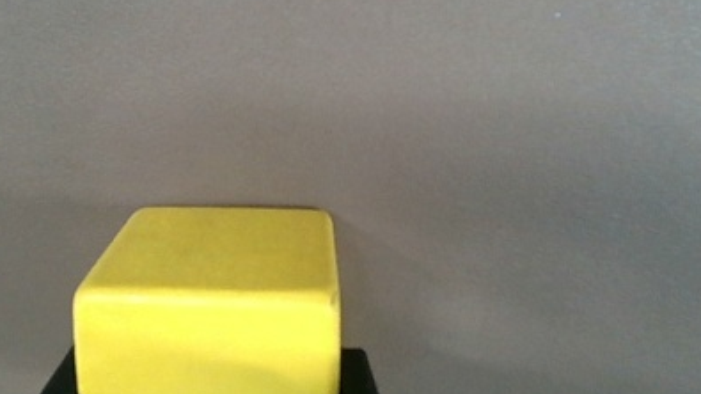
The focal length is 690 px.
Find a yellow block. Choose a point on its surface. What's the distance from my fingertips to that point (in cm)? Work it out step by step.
Where the fingertips would meet: at (222, 385), depth ≈ 16.4 cm
Yellow block: at (204, 315), depth ≈ 12.3 cm
Forward = object depth − fingertip depth = 12.3 − 16.4 = -4.1 cm
Right of the fingertips ≈ 0.0 cm
Down from the fingertips ≈ -2.8 cm
Distance = √(forward² + right² + down²) = √((-4.1)² + 0.0² + (-2.8)²) = 5.0 cm
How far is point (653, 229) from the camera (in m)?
0.163
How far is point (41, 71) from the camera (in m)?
0.167
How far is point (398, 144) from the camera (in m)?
0.163
